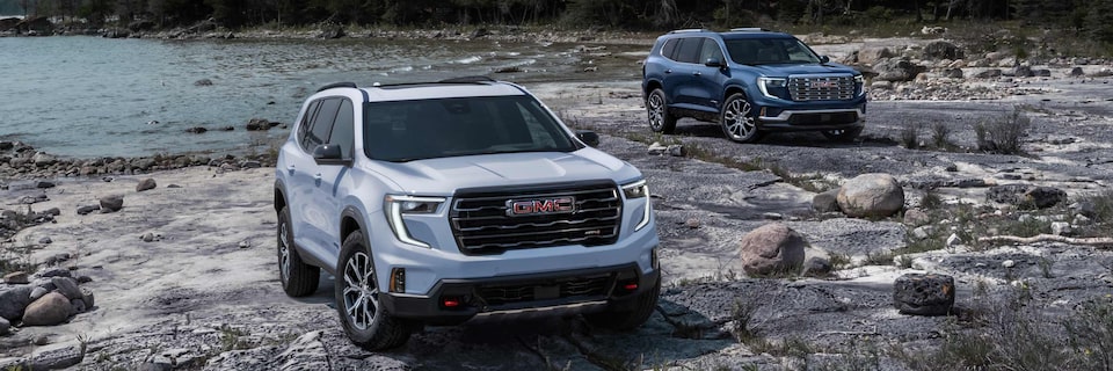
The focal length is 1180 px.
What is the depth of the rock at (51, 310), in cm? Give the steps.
Opposite edges: (23, 313), (74, 310)
Actual size ≈ 37.8 cm
Apparent size = √((74 − 23)² + (313 − 310)²) = 51 px
Depth = focal length × actual size ÷ apparent size = 1180 × 37.8 ÷ 51 = 874.6 cm
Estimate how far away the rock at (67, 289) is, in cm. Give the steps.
Opposite edges: (55, 277), (83, 298)
Actual size ≈ 27.9 cm
Apparent size = √((83 − 55)² + (298 − 277)²) = 35 px
Depth = focal length × actual size ÷ apparent size = 1180 × 27.9 ÷ 35 = 940.6 cm
